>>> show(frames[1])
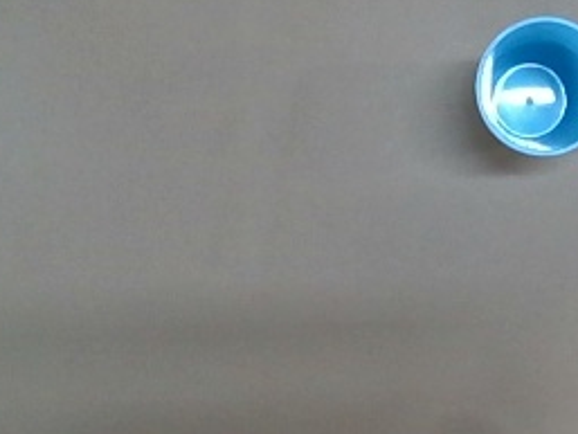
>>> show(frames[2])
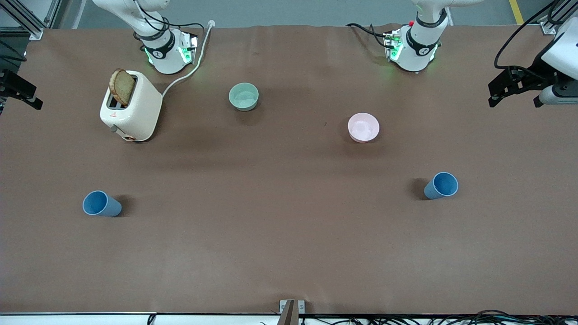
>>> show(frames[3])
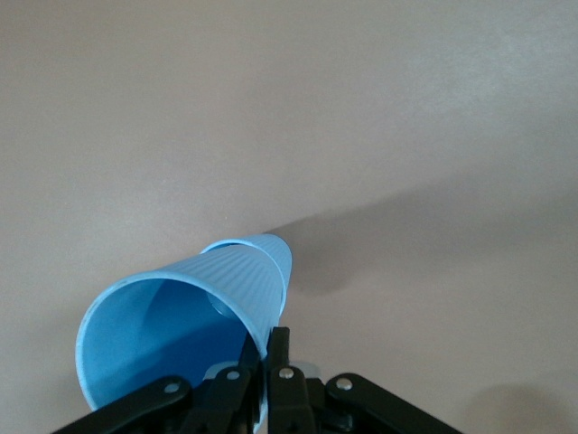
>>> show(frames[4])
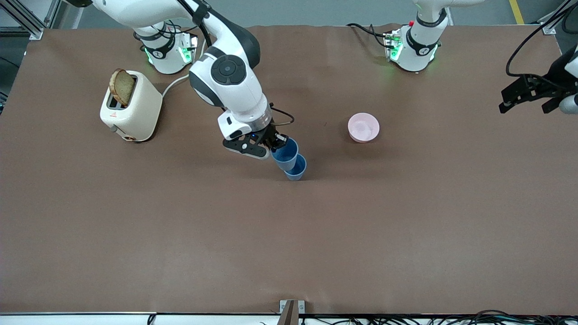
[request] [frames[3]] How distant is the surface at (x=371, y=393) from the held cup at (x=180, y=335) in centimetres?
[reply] 13.2
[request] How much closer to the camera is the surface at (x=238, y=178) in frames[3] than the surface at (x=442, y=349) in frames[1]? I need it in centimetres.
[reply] 25.9
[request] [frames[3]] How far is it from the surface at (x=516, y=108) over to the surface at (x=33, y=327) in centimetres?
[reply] 61.6
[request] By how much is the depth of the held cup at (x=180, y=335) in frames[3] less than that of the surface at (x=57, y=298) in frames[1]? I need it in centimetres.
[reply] 49.0
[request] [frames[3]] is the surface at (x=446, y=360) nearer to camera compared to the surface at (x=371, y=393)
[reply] no
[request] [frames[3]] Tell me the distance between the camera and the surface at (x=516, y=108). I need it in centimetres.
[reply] 32.4
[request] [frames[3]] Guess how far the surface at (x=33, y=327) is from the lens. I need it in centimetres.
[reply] 45.5
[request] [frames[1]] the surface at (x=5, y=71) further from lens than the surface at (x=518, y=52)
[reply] yes
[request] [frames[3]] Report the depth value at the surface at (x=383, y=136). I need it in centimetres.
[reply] 34.9
